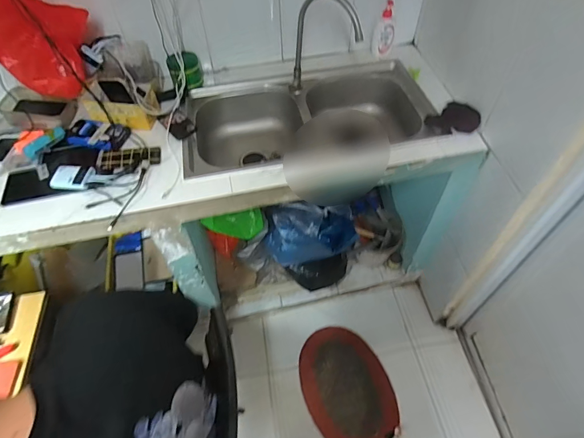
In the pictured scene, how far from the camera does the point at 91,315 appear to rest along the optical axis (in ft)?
1.66

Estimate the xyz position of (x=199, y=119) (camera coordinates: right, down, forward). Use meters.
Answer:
(-0.304, -0.326, 1.193)

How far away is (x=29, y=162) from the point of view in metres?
0.99

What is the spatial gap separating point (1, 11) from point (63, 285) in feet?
3.08

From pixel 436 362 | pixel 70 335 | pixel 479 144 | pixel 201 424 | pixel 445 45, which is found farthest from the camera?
pixel 436 362

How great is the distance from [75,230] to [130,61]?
507 millimetres

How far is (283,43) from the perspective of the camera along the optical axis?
122.9cm

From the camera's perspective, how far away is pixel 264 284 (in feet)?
5.27

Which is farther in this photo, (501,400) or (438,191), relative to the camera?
(501,400)

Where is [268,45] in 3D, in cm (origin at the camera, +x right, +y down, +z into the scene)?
(-7.8, -58.5, 122.7)

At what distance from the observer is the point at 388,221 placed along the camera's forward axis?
1525mm

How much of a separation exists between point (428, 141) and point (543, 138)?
0.28 meters

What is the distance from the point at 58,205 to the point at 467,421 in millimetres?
1495

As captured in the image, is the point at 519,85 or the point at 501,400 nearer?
the point at 519,85

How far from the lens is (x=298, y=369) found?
1449mm

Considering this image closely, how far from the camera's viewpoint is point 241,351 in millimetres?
1474

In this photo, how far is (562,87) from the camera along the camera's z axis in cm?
75.1

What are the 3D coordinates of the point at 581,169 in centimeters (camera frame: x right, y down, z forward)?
(63.4, -10.8, 79.7)

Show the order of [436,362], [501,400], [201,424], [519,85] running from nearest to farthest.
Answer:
[201,424], [519,85], [501,400], [436,362]

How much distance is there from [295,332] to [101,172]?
3.148 ft

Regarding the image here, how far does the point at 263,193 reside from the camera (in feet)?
3.21

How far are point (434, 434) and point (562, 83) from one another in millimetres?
1171

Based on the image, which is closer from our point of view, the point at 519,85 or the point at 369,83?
the point at 519,85
